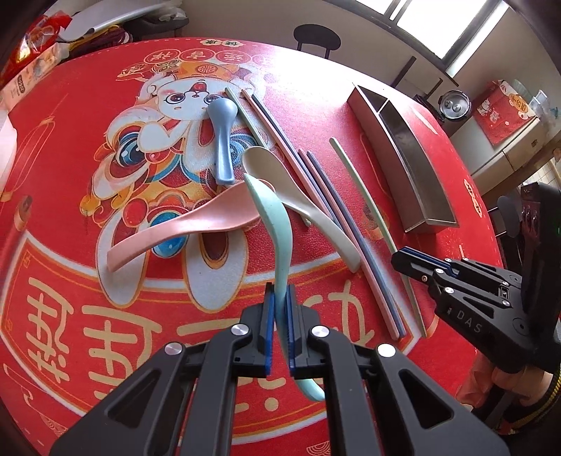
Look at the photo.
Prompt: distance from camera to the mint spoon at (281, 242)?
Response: About 10.9 cm

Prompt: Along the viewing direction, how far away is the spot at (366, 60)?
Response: About 94.9 cm

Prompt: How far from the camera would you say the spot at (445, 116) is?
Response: About 101.7 cm

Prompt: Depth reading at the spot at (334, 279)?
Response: About 18.3 cm

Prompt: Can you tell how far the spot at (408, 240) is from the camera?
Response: About 23.3 cm

